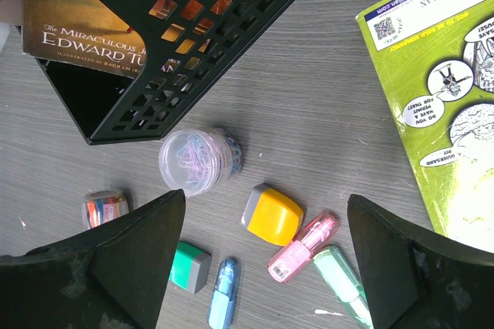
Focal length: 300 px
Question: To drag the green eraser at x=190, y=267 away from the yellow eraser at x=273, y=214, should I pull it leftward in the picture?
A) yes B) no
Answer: A) yes

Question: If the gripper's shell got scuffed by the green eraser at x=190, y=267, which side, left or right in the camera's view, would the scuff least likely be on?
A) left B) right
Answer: B) right

